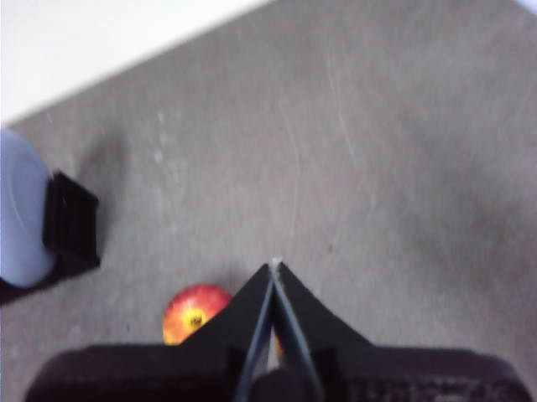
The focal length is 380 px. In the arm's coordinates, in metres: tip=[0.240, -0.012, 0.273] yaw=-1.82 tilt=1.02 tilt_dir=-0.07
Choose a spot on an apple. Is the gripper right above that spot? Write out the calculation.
Apple: at (202, 301)
Spot straight below the gripper: (355, 395)
Offset right in the picture ≈ -0.130 m
Offset up in the picture ≈ 0.076 m
Picture right, in the arm's axes = (cos(yaw), sin(yaw)) = (cos(-1.82), sin(-1.82)) = (-0.247, -0.969)
Picture up, in the arm's axes = (-sin(yaw), cos(yaw)) = (0.969, -0.247)
Move = offset right * picture right + offset up * picture up = -0.130 * (-0.247, -0.969) + 0.076 * (0.969, -0.247) = (0.106, 0.107) m
New position = tip + move = (0.240, -0.012) + (0.106, 0.107) = (0.346, 0.095) m
Distance to move = sqrt(0.106^2 + 0.107^2) = 0.151 m
Lined up (within 0.02 m)? 0.151 >= 0.02, so no
